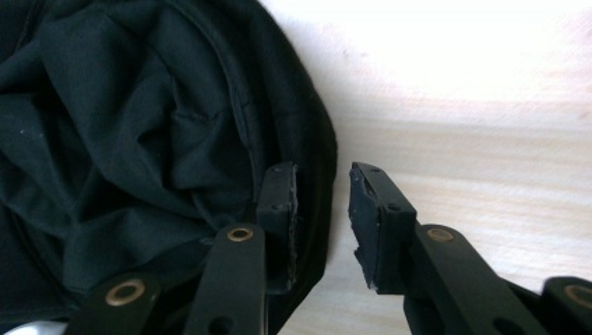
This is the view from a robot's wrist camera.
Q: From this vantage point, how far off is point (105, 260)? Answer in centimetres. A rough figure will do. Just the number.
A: 15
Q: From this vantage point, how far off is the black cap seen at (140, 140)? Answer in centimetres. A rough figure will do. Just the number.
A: 14
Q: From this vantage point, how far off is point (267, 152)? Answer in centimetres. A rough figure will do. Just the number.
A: 11
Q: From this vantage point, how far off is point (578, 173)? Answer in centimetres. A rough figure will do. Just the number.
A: 13
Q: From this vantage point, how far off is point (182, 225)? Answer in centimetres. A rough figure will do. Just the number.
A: 15
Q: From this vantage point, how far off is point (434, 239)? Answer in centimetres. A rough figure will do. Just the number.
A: 7
